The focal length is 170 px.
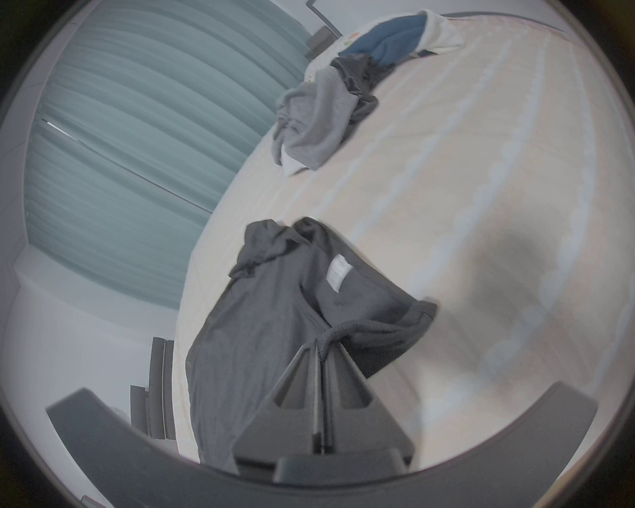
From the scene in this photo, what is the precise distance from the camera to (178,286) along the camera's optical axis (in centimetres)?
172.0

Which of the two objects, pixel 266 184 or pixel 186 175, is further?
pixel 186 175

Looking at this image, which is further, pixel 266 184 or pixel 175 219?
pixel 175 219

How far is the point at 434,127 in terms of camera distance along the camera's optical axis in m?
0.143

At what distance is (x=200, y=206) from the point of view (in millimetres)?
1310

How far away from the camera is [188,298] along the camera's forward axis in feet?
2.376

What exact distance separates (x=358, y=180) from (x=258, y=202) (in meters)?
0.303

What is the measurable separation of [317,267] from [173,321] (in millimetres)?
2729

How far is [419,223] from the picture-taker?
0.428ft

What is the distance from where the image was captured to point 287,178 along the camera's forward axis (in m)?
0.346

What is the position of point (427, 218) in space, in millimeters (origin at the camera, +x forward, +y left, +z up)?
(126, -92, 30)

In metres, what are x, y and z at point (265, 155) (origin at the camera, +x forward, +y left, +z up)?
(0.598, 0.201, 0.383)

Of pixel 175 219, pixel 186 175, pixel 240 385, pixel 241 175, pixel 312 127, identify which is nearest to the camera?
pixel 240 385

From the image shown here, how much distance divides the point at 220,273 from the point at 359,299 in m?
0.418

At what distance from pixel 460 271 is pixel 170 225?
6.249 feet

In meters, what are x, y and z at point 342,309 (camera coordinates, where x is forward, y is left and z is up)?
(0.148, -0.023, -0.049)

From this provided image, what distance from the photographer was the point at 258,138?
115.9 centimetres

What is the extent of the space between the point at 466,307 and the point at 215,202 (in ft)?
5.507

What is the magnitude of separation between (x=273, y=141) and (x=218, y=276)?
0.385 metres

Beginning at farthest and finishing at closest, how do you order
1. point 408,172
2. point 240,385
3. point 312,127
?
point 312,127
point 240,385
point 408,172

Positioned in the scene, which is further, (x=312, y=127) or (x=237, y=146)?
(x=237, y=146)

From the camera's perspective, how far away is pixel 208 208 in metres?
1.351

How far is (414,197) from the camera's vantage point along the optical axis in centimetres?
14.0
